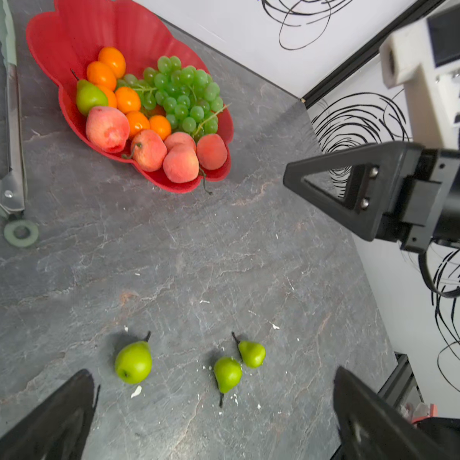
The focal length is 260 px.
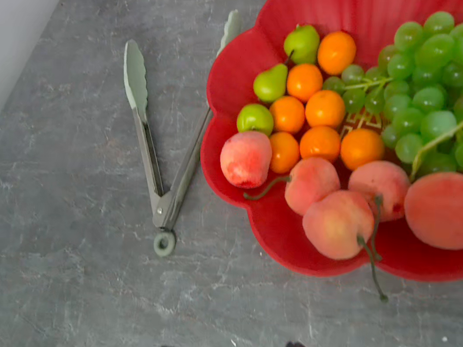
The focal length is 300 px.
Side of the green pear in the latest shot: right.
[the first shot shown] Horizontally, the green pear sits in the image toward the left.
